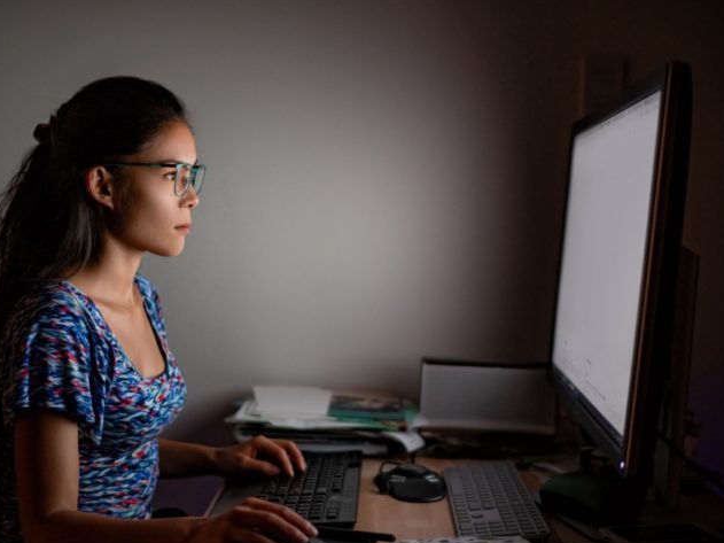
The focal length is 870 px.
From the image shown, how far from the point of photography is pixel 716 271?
1.85 meters

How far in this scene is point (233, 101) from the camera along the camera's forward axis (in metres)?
1.91

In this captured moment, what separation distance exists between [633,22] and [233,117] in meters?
0.87

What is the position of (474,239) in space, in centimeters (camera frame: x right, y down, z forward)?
(24, -7, 190)

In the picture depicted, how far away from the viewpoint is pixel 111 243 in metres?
1.32

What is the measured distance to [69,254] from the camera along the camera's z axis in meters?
1.27

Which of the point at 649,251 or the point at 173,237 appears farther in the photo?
the point at 173,237

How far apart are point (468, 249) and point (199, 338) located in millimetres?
629

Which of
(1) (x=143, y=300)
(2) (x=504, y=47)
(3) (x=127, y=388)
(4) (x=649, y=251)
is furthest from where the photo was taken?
(2) (x=504, y=47)

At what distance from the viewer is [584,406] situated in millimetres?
1275

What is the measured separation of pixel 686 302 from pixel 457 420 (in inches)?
23.9

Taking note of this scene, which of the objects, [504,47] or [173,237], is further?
[504,47]

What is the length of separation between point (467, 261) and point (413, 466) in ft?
1.99

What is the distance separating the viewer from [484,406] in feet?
5.58

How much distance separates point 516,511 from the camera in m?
1.20

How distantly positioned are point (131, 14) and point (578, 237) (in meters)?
1.09

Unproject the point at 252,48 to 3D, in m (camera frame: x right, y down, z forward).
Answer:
(-0.24, -0.49, 1.90)

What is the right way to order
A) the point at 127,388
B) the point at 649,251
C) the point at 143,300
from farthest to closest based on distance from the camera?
the point at 143,300 → the point at 127,388 → the point at 649,251

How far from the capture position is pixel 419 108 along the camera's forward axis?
1898 mm

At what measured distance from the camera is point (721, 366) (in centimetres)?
185

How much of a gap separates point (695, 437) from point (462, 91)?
0.87 m

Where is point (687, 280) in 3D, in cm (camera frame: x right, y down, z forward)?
(45, 1, 121)
